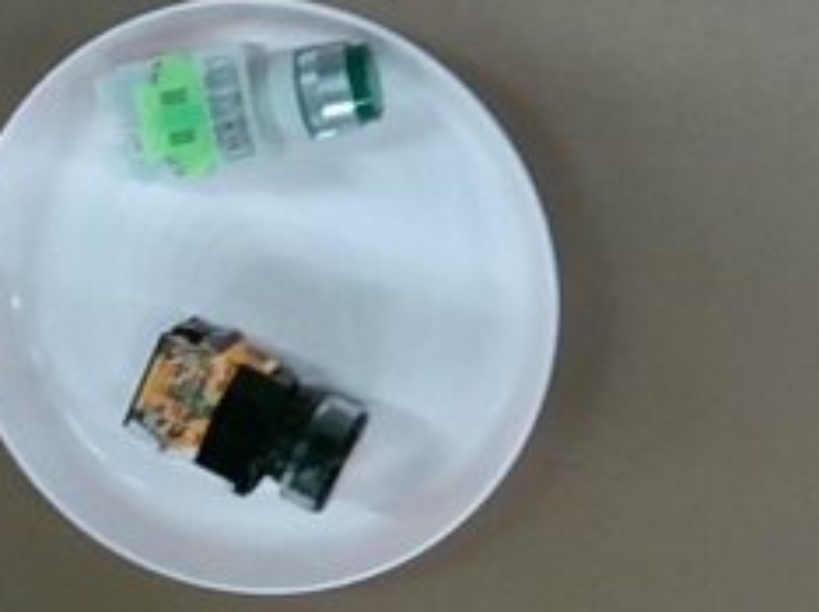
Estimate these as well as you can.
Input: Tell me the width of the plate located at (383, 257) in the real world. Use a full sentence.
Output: The breadth of the plate located at (383, 257) is about 18.4 cm.
